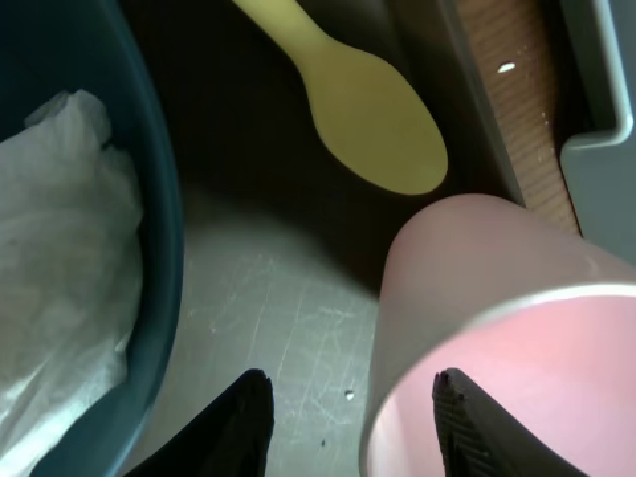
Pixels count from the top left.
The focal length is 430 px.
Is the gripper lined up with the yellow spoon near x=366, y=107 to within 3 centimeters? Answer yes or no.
No.
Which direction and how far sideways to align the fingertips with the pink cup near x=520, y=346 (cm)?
Just about 5.5 centimeters to the right.
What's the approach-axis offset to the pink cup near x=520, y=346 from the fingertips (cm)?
I'd say 3.7 centimeters.
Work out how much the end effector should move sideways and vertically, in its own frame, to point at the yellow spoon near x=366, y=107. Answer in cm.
Go 0.6 centimeters to the right and 5.0 centimeters up.
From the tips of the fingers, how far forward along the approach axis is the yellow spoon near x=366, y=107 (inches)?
Around 2.7 inches to go.
